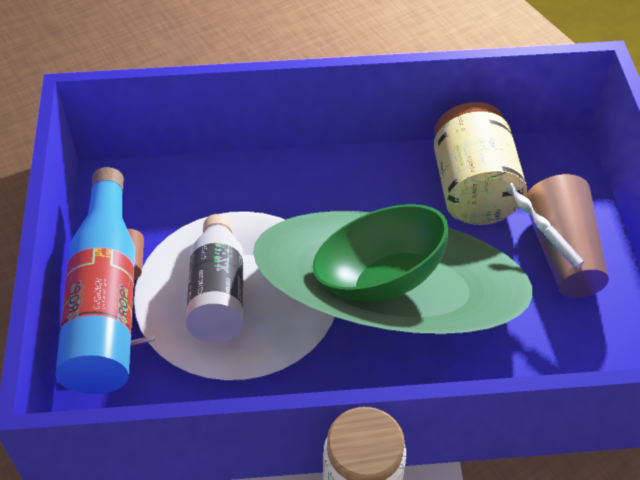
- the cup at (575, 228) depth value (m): 0.924
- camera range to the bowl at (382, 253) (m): 0.895
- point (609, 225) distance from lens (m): 1.004
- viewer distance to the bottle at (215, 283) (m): 0.870
